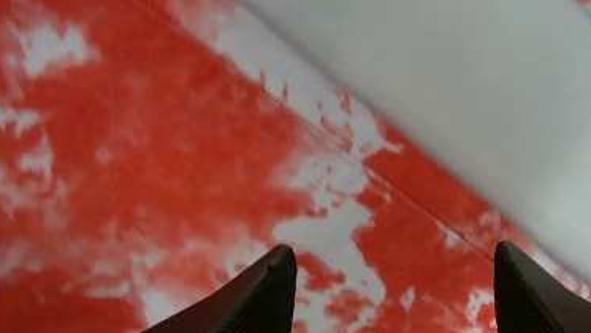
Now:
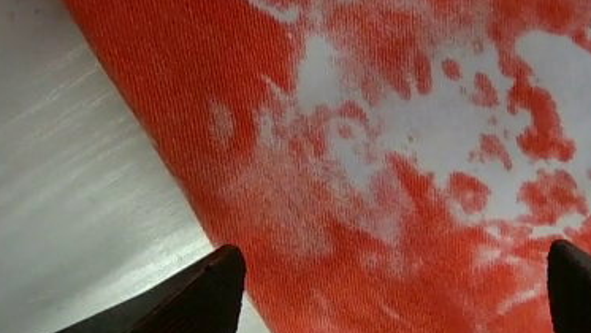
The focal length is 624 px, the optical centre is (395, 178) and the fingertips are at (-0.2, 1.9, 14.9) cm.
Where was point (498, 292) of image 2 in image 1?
out of view
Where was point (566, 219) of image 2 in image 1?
[363, 314]
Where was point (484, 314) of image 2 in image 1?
out of view
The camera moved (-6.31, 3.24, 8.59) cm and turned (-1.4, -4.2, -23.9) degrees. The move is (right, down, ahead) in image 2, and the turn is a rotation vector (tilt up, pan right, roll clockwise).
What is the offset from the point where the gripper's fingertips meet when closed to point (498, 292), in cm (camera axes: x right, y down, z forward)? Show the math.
Match in image 1: out of view, so can't triangulate
Estimated depth ≈ 17.9 cm
Right of the camera = (x - centre x) * depth / focal length = (498 - 395) * 17.9 / 624 = 3.0 cm
Down from the camera = (y - centre y) * depth / focal length = (292 - 178) * 17.9 / 624 = 3.3 cm
Offset = (right, down, depth) - fingertips = (3.0, 3.3, 17.9) - (-0.2, 1.9, 14.9) = (3.2, 1.4, 3.0) cm
Between the fingers? no
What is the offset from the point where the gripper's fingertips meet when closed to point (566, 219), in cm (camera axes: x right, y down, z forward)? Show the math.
Match in image 1: (363, 314)
Lens distortion: small
Without the rotation = (363, 314) rotated by (1.4, 4.2, 23.9) degrees = (359, 283)
Disparity in x = 359 - 566 = -207 px
Pixels from centre = 359 - 395 = -36 px
Depth = (focal length * move right - pixels from centre * move ahead) / disparity = (624 * (-6.31) - (-36) * 8.59) / (-207) = (-3937.44 - (-309.24)) / (-207) = -3628.2 / (-207) = 17.5 cm
Right of the camera = (x - centre x) * depth / focal length = (566 - 395) * 17.5 / 624 = 4.8 cm
Down from the camera = (y - centre y) * depth / focal length = (219 - 178) * 17.5 / 624 = 1.1 cm
Offset = (right, down, depth) - fingertips = (4.8, 1.1, 17.5) - (-0.2, 1.9, 14.9) = (5.0, -0.8, 2.6) cm
Between the fingers? no
